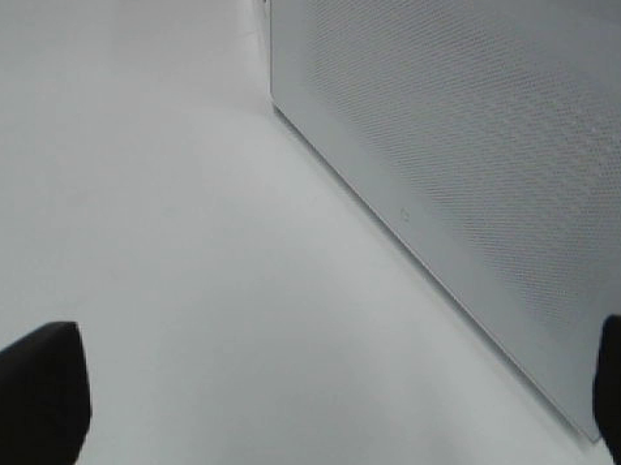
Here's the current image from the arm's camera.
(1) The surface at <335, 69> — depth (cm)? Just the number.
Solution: 40.6
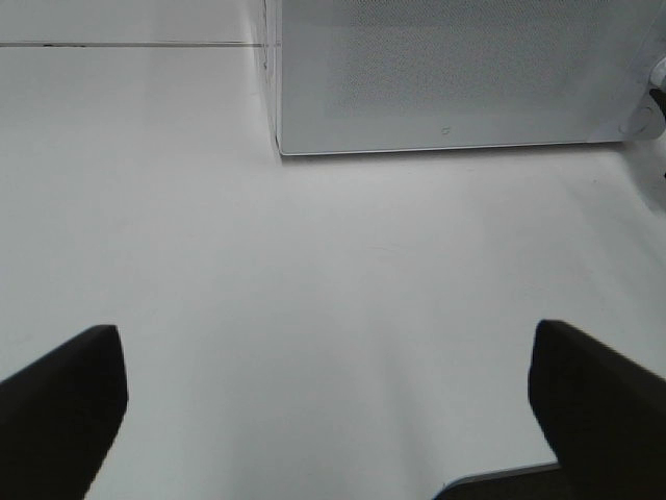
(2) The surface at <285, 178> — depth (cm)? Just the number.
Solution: 49.8
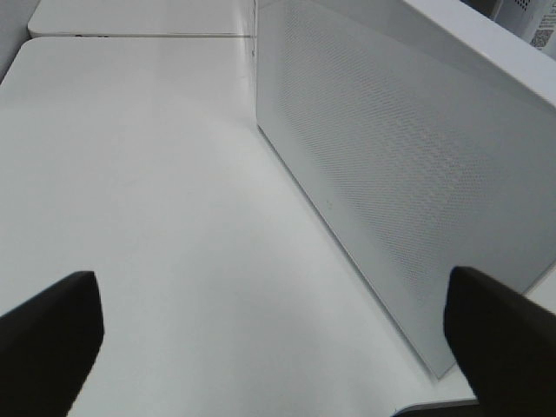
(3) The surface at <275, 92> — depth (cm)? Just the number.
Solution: 49.4
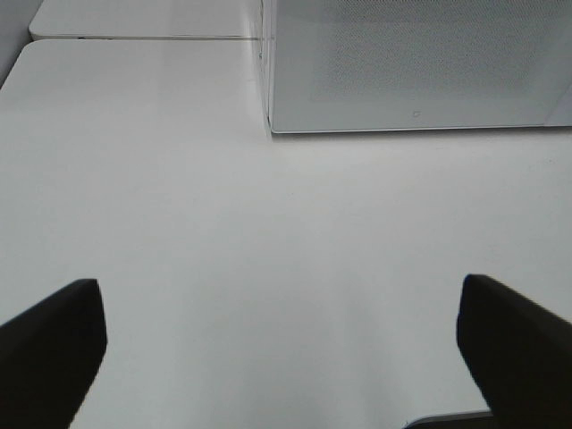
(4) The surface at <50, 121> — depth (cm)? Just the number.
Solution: 59.2
